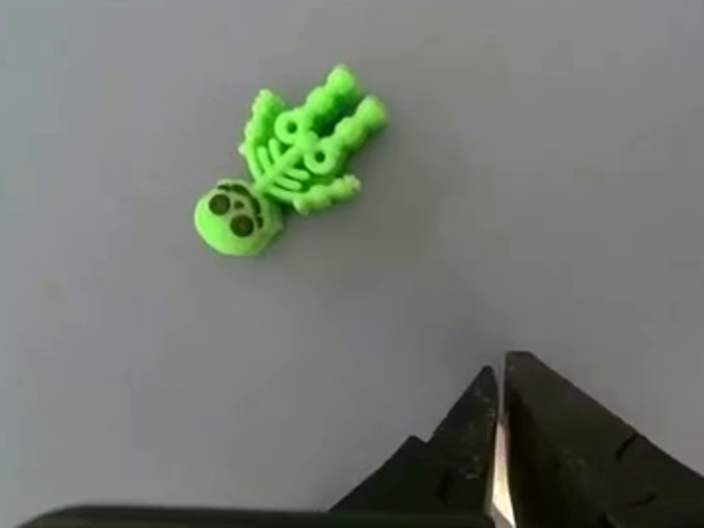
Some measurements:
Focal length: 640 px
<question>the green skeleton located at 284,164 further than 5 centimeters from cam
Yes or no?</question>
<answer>yes</answer>
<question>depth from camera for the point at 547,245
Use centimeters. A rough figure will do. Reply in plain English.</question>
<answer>Depth: 11 centimeters.</answer>
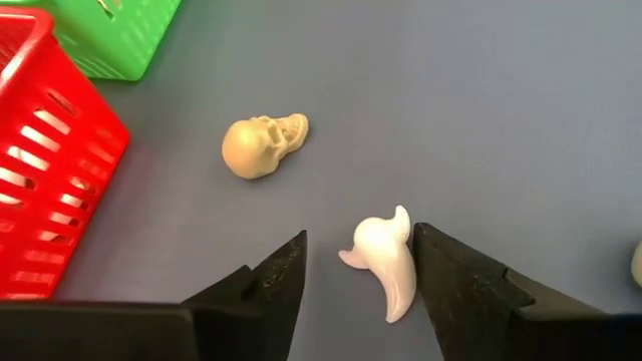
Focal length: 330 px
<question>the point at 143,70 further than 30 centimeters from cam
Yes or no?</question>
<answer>no</answer>
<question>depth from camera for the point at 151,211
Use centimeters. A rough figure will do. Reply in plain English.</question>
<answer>Depth: 14 centimeters.</answer>
